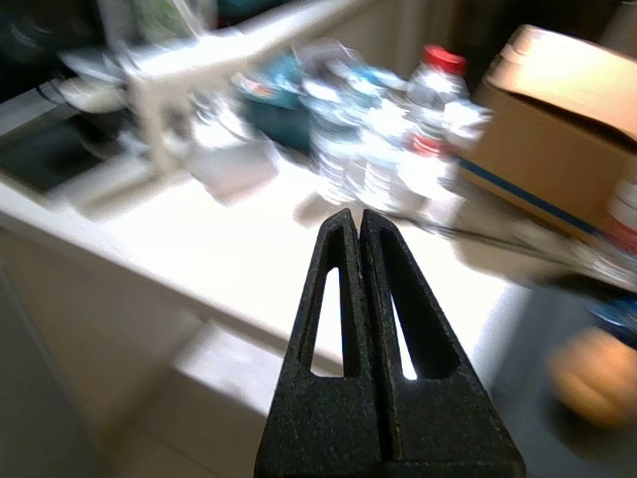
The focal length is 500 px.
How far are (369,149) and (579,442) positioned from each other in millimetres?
445

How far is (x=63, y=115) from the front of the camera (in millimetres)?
908

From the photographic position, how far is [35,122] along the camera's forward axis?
88.5 centimetres

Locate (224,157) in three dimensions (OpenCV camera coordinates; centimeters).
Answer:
(-15.1, -13.0, 79.8)

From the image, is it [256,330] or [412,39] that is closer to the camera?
[256,330]

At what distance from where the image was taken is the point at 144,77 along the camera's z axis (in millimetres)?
680

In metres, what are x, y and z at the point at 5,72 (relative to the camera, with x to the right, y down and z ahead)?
(-0.557, -0.296, 0.874)

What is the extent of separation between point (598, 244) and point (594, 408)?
0.29 meters

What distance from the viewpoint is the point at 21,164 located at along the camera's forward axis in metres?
0.81

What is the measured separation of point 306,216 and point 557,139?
1.157 feet

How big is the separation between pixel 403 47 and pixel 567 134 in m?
1.46

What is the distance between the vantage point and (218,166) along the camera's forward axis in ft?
2.60

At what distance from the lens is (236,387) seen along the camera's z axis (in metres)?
1.48

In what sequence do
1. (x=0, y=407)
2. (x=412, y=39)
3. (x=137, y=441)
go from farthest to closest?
(x=412, y=39) > (x=137, y=441) > (x=0, y=407)

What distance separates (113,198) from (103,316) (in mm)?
410

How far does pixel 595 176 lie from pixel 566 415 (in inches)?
12.23

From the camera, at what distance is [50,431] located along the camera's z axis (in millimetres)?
968

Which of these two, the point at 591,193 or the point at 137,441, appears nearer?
the point at 591,193

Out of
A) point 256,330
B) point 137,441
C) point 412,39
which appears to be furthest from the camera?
point 412,39

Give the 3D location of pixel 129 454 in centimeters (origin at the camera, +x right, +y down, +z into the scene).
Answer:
(-50.7, 57.9, 131.6)

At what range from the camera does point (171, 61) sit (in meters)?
0.70

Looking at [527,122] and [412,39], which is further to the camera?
[412,39]

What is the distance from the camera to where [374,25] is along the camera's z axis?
1.65 meters
